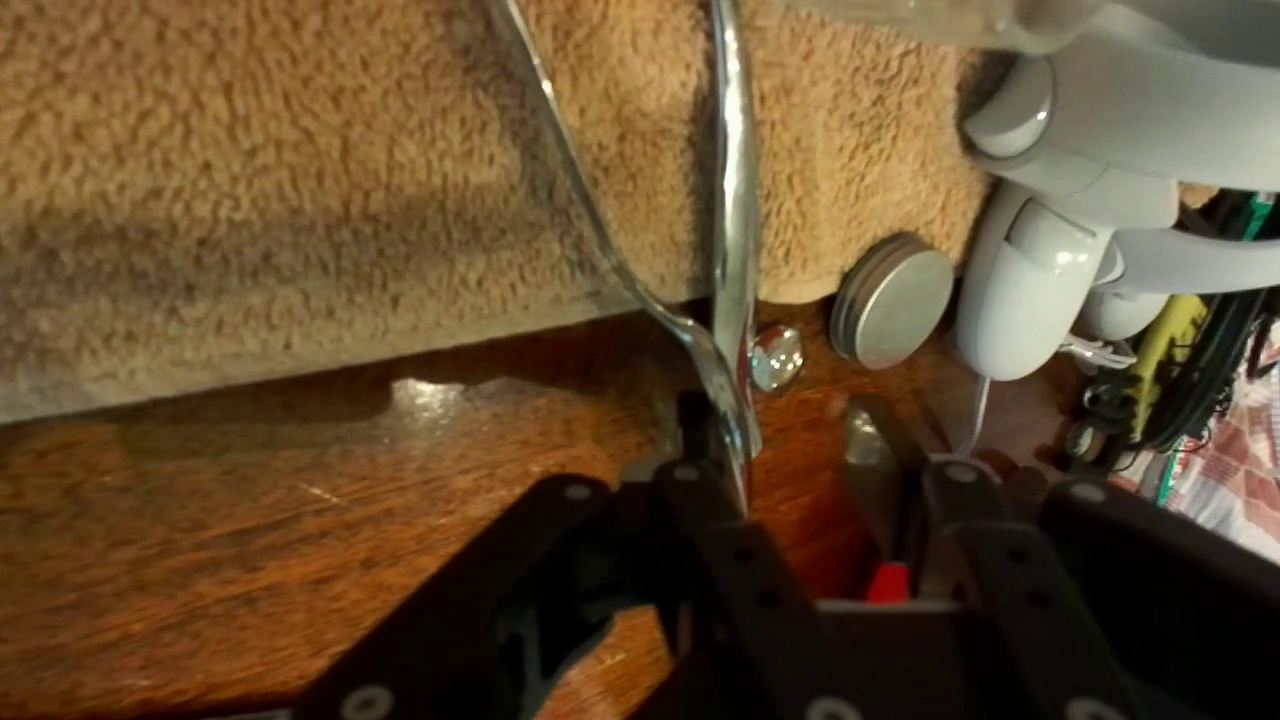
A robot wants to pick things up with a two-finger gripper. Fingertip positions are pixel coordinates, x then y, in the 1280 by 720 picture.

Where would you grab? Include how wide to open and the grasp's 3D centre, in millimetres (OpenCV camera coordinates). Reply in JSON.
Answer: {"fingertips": [[843, 392], [940, 209]], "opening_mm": 64, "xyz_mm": [78, -19, 233]}

